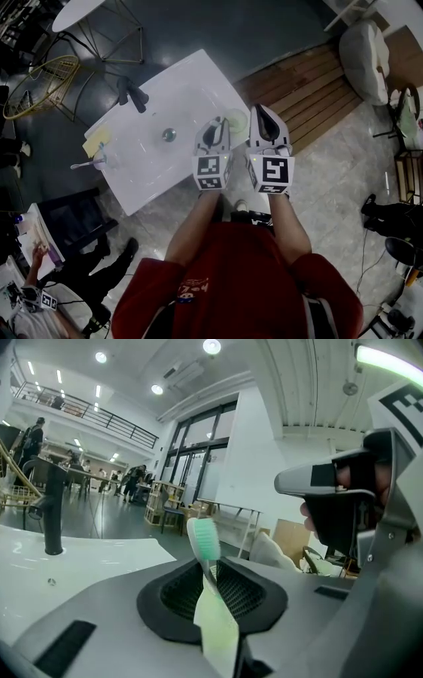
Question: Estimate depth: the surface at (x=219, y=473). (Unit: feet)
Answer: About 10.1 ft

Question: For the surface at (x=185, y=474) and the surface at (x=296, y=500), how much farther from the camera is the first? (Unit: feet)
Answer: About 6.8 ft

Question: Next, the distance between the surface at (x=203, y=430) and the surface at (x=219, y=473). (Unit: feet)
Answer: About 6.4 ft

Question: Is the surface at (x=203, y=430) nearer the camera than the surface at (x=281, y=456) is? True or false?
Answer: False

Question: Range to the surface at (x=184, y=396)? (Unit: feet)
Answer: About 10.9 ft

Question: Measure the straight-line distance from the surface at (x=296, y=500) to the surface at (x=184, y=396). (Unit: feet)
Answer: About 17.5 ft

